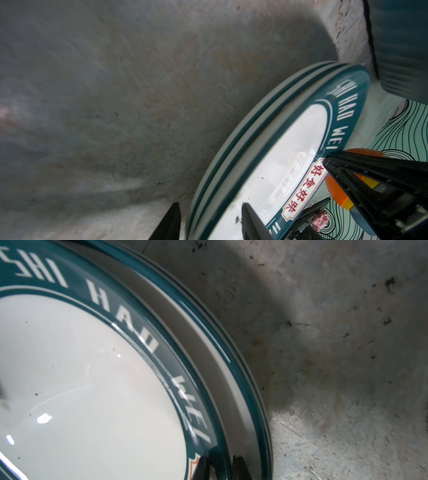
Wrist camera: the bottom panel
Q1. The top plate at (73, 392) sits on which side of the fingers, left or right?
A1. left

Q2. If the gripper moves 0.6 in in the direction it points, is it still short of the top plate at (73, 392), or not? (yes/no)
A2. yes

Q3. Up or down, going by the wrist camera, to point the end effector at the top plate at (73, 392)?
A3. up

